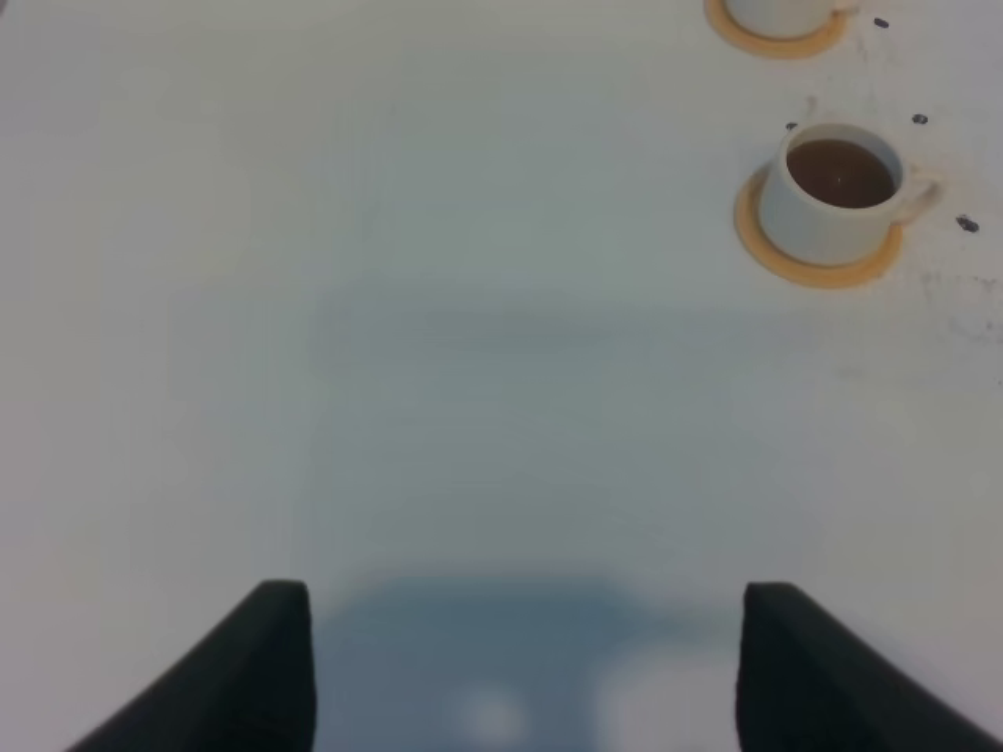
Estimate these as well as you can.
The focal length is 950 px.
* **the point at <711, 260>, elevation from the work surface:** 0.000 metres
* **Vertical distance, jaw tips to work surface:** 0.192 metres
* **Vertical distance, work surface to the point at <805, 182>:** 0.031 metres
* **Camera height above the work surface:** 0.313 metres
